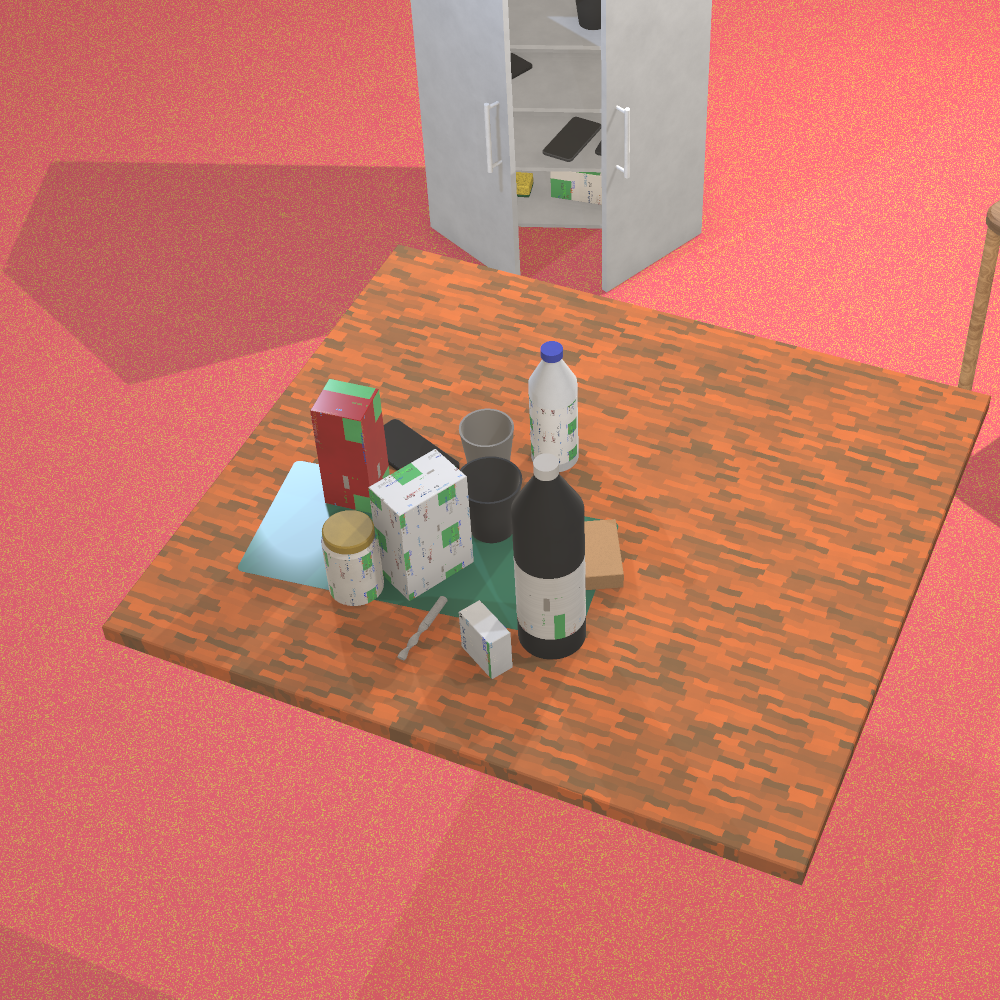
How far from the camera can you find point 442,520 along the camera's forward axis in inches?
91.88

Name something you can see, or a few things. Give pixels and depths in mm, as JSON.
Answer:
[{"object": "bottle", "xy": [549, 563], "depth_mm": 2179}, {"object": "jar", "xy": [352, 558], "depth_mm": 2315}]

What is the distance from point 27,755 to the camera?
3.148 meters

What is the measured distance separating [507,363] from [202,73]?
2.236 meters

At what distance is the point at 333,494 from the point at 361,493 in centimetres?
4.6

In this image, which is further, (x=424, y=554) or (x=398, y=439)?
(x=398, y=439)

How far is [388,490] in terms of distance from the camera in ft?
7.552

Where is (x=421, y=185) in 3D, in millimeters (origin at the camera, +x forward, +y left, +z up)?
(4242, 183, 735)

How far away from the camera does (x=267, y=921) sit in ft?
9.512

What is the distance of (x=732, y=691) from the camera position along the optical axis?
2.263m

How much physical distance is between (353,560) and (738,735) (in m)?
0.532

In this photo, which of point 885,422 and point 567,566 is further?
point 885,422

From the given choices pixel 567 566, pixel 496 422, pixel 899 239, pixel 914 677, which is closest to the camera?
pixel 567 566

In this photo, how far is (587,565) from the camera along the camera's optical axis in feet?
7.818

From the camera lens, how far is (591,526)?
2431mm

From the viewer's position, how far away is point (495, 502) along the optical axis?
2.381 m

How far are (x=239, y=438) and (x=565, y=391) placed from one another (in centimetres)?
137.9

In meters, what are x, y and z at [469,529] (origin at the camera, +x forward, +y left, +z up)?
(2.383, 0.040, -0.039)
